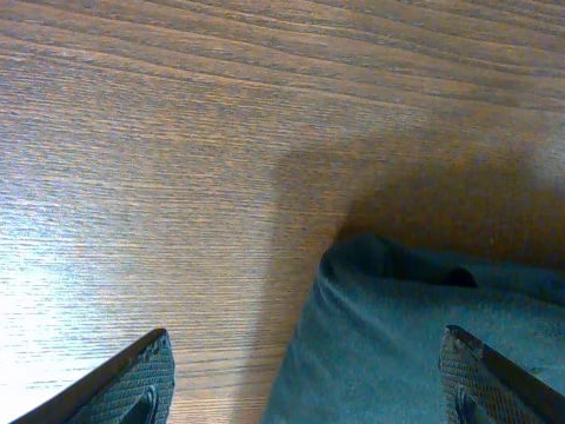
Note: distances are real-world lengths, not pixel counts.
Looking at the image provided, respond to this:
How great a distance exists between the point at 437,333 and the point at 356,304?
39 mm

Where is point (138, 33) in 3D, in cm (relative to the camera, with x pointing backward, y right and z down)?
(-14.4, -5.3, -6.6)

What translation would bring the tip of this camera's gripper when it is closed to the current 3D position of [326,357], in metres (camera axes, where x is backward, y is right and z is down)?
(-0.084, 0.015, 0.035)

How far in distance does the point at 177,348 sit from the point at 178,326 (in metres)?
0.014

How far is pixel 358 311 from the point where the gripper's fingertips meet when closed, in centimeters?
7.5

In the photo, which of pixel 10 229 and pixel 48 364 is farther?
pixel 48 364

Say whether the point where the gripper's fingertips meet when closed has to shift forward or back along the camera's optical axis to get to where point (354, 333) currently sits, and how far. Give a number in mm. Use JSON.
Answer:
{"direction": "forward", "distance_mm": 75}

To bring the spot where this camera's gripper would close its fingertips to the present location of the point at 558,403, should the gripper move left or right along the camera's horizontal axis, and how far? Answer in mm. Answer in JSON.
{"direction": "right", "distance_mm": 37}

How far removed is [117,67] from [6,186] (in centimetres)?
6.8

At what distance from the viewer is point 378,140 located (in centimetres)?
17.2

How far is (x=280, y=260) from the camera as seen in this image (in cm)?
19.3

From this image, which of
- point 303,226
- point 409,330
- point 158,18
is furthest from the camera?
point 303,226

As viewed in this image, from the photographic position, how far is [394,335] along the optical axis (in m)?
0.166

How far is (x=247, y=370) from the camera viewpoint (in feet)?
0.726

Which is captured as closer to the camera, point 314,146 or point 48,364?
point 314,146

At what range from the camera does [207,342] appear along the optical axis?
20.9 cm

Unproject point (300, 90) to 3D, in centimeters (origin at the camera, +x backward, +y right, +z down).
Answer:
(-15.9, 0.8, -5.1)

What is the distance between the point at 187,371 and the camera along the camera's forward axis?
0.216 meters

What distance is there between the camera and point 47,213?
0.554 ft

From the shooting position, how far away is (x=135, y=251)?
0.595 feet

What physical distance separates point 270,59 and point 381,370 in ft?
0.480

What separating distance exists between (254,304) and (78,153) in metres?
0.108

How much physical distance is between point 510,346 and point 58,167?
0.694 ft

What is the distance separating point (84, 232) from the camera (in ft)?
0.572

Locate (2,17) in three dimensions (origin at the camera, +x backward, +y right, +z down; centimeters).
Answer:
(-13.8, -9.6, -6.7)

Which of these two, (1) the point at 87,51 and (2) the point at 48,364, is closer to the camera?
(1) the point at 87,51

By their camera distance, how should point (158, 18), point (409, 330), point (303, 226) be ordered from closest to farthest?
point (158, 18), point (409, 330), point (303, 226)
